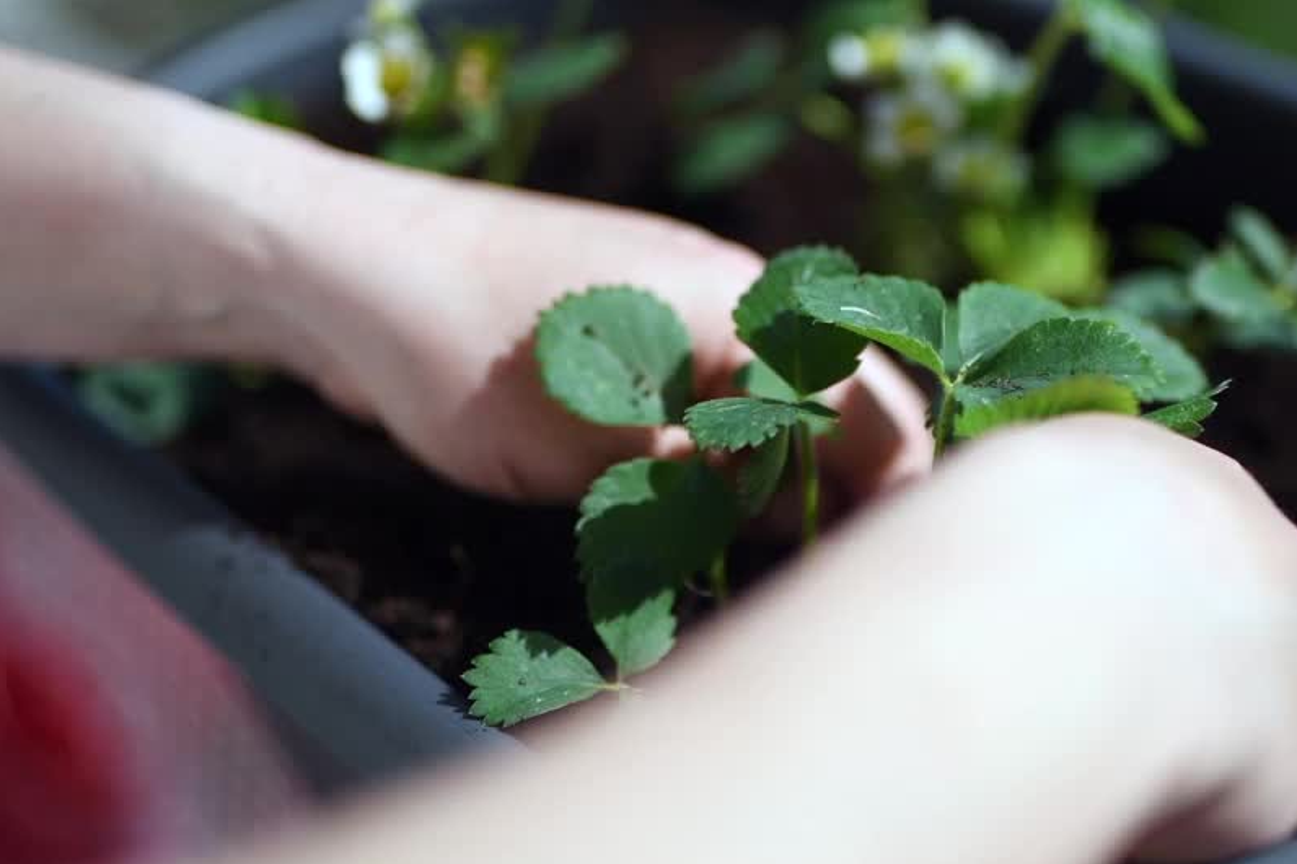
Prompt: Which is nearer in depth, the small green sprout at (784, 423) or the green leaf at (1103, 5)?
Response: the small green sprout

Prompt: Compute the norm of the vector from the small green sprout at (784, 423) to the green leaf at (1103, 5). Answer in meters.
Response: 0.156 meters

